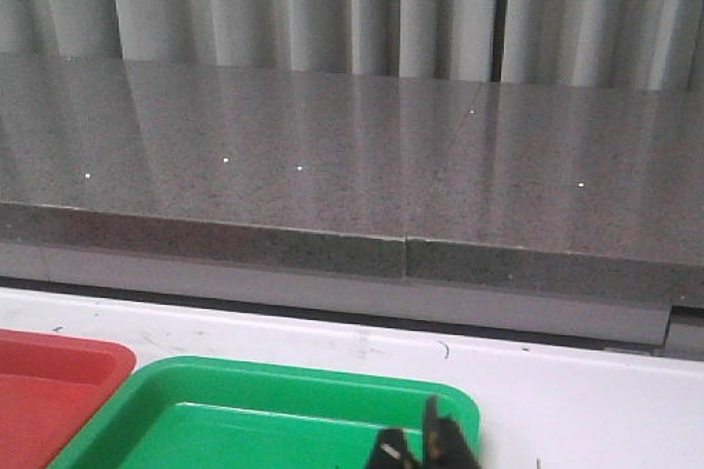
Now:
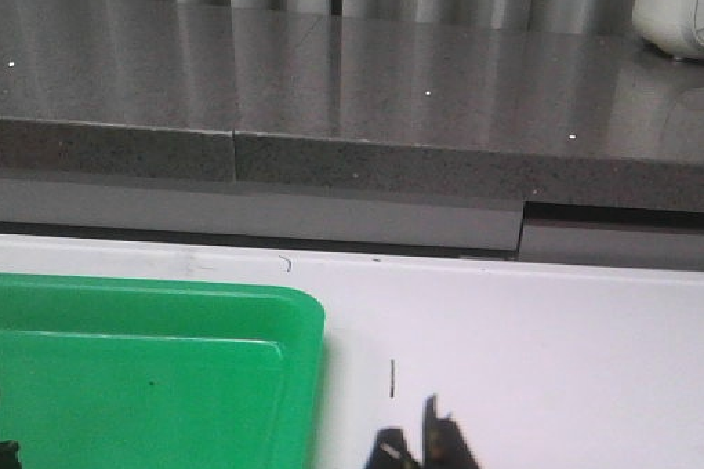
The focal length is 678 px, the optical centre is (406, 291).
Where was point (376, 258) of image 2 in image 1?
[525, 347]
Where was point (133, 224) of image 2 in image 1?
[318, 306]
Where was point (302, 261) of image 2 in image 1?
[459, 347]
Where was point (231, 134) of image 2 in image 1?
[404, 240]
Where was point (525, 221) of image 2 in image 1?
[671, 320]
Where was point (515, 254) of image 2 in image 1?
[661, 348]
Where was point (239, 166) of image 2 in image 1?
[409, 265]
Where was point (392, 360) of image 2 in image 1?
[538, 459]
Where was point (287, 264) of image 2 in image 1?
[446, 350]
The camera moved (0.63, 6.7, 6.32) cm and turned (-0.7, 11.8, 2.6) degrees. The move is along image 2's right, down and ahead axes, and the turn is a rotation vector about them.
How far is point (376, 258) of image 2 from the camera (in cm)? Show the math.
In image 1: (525, 347)
Lens distortion: small
Corrected for the turn = (525, 347) rotated by (0.7, -11.8, -2.6) degrees = (386, 336)
Parallax in y = 336 - 258 = 78 px
Pixels from centre = 336 - 291 = 45 px
Depth = (focal length * move down - pixels from centre * move ahead) / parallax = (678 * 6.7 - 45 * 6.32) / 78 = (4542.6 - 284.4) / 78 = 4258.2 / 78 = 54.6 cm
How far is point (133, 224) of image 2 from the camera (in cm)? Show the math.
In image 1: (318, 306)
Lens distortion: small
Corrected for the turn = (318, 306) rotated by (0.7, -11.8, -2.6) degrees = (171, 306)
Parallax in y = 306 - 224 = 82 px
Pixels from centre = 306 - 291 = 15 px
Depth = (focal length * move down - pixels from centre * move ahead) / parallax = (678 * 6.7 - 15 * 6.32) / 82 = (4542.6 - 94.8) / 82 = 4447.8 / 82 = 54.2 cm
